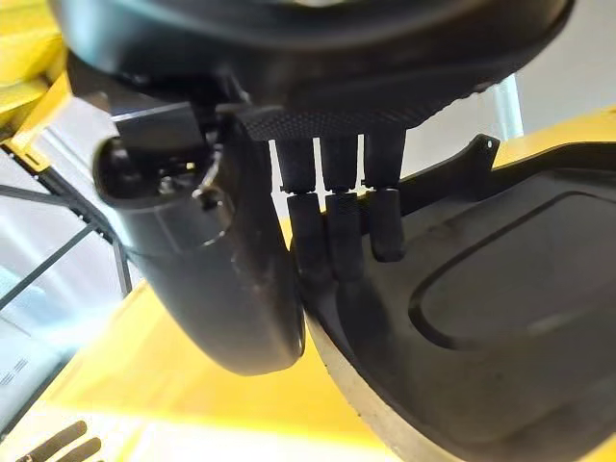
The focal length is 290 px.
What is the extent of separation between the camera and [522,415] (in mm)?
89

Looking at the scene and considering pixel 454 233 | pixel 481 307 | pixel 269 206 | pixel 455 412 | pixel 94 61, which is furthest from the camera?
pixel 454 233

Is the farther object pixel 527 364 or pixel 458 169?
pixel 458 169

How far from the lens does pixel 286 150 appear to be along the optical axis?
0.10 meters

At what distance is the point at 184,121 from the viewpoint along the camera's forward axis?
0.05m

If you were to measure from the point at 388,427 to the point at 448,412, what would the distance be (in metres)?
0.02

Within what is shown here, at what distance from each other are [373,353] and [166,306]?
7.3 cm

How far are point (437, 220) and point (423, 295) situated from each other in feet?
0.18

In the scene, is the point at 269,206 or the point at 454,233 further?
the point at 454,233

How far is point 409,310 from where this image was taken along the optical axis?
0.404 feet

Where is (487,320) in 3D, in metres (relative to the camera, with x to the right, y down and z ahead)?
(0.073, 0.032, 0.118)

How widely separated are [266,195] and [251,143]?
12 mm

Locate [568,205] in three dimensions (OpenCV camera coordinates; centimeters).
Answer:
(14.9, -2.0, 16.6)

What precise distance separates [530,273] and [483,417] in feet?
0.24

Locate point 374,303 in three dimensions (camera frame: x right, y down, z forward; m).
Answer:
(0.028, 0.026, 0.120)

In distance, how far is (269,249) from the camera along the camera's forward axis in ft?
0.23

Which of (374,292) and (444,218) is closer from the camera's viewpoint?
(374,292)

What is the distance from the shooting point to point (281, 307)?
0.253ft

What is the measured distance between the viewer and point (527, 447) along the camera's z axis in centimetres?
8.3

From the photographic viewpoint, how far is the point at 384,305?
0.12 meters

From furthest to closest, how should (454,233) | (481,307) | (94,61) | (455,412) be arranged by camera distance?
1. (454,233)
2. (481,307)
3. (455,412)
4. (94,61)

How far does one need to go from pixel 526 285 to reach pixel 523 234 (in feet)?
0.12

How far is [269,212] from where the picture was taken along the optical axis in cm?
7.0
